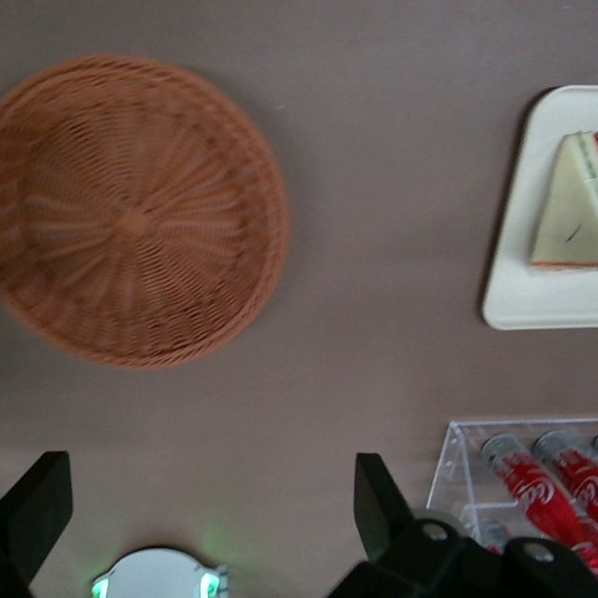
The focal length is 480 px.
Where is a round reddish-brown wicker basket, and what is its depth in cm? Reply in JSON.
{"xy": [126, 212], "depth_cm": 47.5}
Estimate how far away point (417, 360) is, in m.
0.59
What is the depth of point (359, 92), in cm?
45.1
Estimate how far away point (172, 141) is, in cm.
44.9
